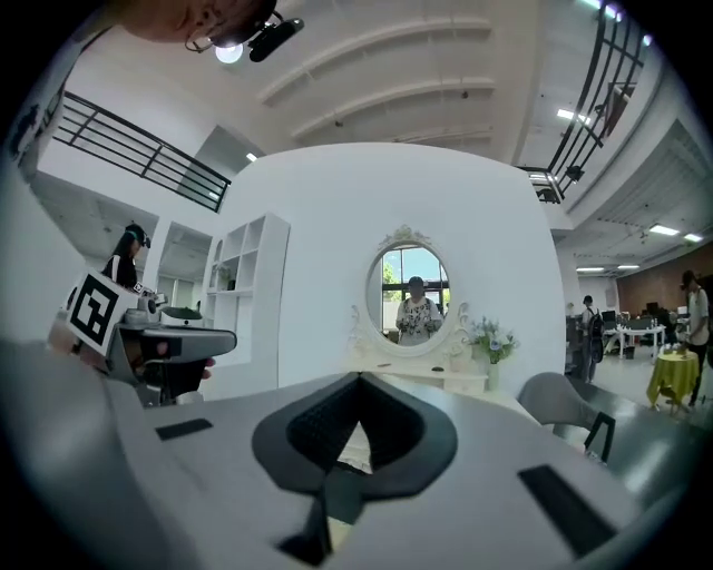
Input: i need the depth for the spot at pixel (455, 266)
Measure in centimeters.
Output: About 77.0 centimeters from the camera.
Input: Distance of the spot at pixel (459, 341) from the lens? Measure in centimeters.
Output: Close to 69.9 centimeters.
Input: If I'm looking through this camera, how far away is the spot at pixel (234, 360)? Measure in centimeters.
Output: Roughly 95.0 centimeters.
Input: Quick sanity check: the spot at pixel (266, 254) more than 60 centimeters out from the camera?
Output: Yes.
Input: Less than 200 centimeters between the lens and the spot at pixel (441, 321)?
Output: Yes.
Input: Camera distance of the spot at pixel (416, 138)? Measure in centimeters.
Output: Close to 323.9 centimeters.
